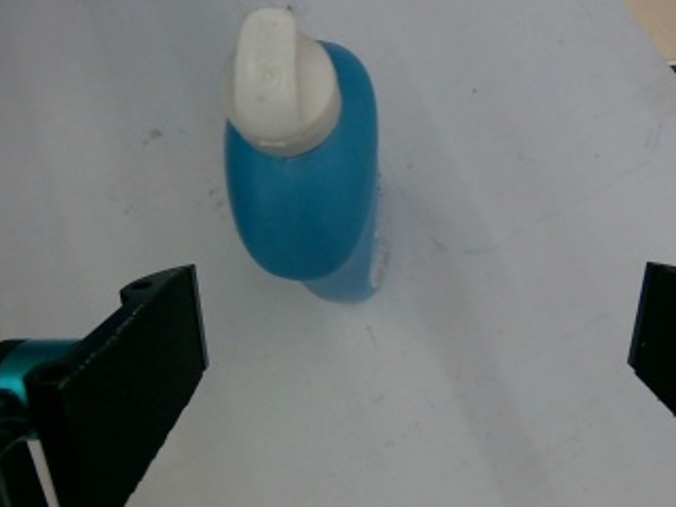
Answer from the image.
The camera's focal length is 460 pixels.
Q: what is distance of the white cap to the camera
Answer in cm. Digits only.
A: 11.6
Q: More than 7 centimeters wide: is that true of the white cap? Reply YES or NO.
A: NO
